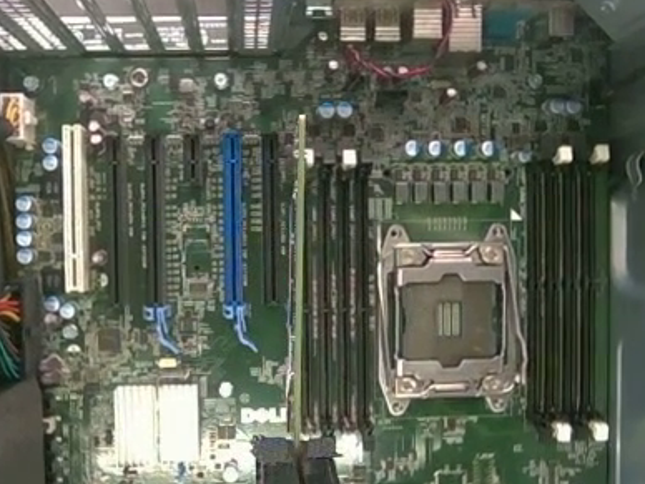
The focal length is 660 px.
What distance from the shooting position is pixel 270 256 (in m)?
0.346

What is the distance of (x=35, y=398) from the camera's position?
0.308 meters

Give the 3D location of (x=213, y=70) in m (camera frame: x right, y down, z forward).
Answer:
(-0.059, -0.091, 0.348)

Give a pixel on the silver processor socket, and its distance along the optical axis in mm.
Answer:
(448, 318), 360 mm

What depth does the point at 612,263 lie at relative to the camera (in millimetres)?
373

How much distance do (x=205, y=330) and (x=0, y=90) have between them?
167 mm

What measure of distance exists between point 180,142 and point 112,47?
0.192 feet

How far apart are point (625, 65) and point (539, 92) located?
43 mm

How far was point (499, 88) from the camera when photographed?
367 mm

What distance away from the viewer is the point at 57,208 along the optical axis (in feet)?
1.102

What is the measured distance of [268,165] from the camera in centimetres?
34.6

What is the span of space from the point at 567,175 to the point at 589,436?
141mm

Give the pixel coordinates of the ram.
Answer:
(300, 280)

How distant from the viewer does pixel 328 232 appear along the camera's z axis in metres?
0.353

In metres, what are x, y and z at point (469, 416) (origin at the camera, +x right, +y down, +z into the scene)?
(0.080, 0.096, 0.365)

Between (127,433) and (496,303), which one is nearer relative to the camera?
(127,433)

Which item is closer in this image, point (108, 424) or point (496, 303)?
point (108, 424)

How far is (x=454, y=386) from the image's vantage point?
0.360 m
